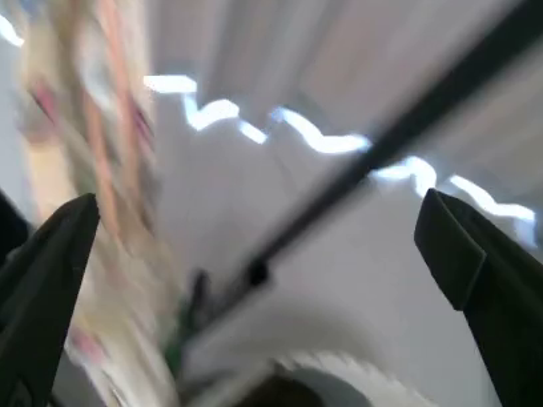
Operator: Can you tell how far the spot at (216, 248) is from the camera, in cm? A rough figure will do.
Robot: 117 centimeters, roughly.
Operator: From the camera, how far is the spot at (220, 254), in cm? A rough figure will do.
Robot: Around 117 centimeters.
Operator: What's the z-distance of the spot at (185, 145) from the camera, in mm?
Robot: 1239 millimeters, roughly.
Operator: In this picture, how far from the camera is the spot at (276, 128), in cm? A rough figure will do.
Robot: Depth: 135 centimeters.
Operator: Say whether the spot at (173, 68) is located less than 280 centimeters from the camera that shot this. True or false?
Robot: True
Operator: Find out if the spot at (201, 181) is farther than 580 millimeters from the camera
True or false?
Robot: True
